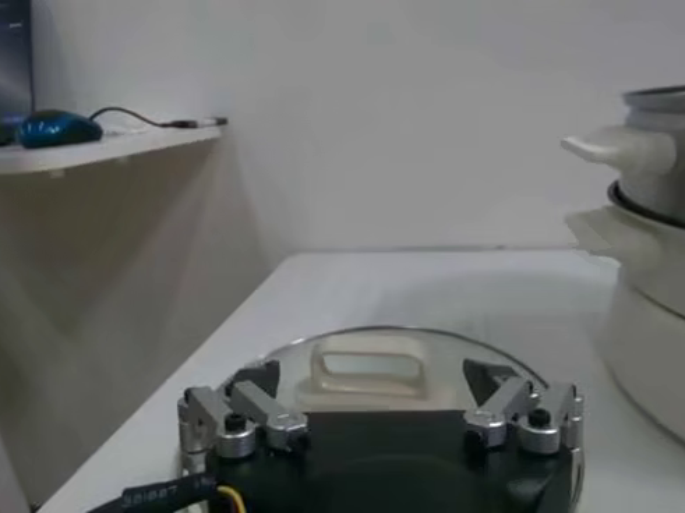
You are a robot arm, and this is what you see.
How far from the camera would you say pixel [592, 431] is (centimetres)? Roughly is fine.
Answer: 32 centimetres.
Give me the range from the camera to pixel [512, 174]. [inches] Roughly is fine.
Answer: 25 inches.
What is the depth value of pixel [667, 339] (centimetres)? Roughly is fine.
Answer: 29 centimetres.
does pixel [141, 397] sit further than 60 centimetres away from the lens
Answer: Yes.
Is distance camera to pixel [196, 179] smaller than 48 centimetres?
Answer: No.
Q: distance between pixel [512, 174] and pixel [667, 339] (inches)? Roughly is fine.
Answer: 16 inches.
